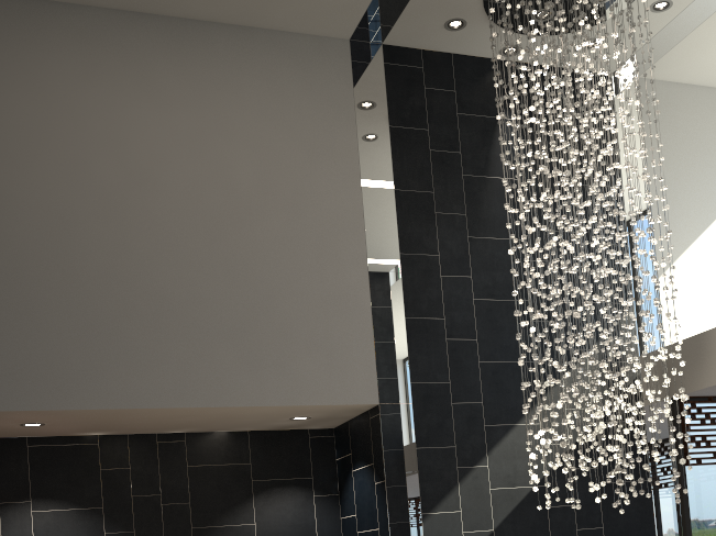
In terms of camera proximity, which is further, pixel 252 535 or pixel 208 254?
pixel 252 535

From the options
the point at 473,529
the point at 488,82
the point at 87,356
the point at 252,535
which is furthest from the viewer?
the point at 488,82

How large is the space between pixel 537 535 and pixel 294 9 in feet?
15.6

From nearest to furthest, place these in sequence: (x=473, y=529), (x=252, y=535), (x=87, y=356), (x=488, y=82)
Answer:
(x=87, y=356)
(x=473, y=529)
(x=252, y=535)
(x=488, y=82)

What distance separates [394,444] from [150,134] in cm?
309

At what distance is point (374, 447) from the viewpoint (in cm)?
795

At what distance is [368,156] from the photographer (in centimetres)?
854

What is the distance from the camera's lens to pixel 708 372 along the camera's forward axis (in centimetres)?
834

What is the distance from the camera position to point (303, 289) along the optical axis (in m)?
7.97

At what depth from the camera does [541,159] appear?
8390mm

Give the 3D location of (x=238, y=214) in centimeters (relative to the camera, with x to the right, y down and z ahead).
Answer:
(-95, -40, 800)

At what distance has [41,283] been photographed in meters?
7.32

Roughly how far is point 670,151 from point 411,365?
3586mm

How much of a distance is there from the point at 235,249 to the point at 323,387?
4.22ft

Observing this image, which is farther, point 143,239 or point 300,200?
point 300,200

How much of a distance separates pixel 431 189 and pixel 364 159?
0.64 m

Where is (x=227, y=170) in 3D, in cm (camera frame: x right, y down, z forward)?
(-104, -74, 808)

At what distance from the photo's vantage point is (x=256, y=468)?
8.68 m

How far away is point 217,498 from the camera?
8479 mm

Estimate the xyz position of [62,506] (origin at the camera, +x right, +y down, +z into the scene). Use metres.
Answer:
(-2.55, 2.02, 8.05)

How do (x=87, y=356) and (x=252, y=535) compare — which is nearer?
(x=87, y=356)

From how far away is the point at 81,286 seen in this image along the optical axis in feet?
24.3

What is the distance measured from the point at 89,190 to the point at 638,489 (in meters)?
5.31
